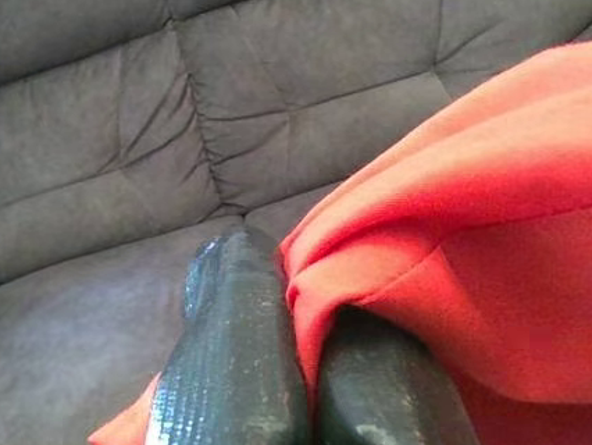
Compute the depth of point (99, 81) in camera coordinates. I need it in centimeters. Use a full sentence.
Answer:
The camera sees point (99, 81) at a depth of 89.0 cm.
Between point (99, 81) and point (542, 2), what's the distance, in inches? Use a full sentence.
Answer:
The straight-line distance between point (99, 81) and point (542, 2) is 27.2 in.
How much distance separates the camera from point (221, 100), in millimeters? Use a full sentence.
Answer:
Point (221, 100) sits 895 mm from the camera.
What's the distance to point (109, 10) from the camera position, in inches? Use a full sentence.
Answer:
Point (109, 10) lies at roughly 33.6 in from the camera.
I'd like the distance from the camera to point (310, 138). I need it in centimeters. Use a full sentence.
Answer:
Point (310, 138) sits 88.9 cm from the camera.
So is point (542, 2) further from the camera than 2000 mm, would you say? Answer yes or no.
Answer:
No
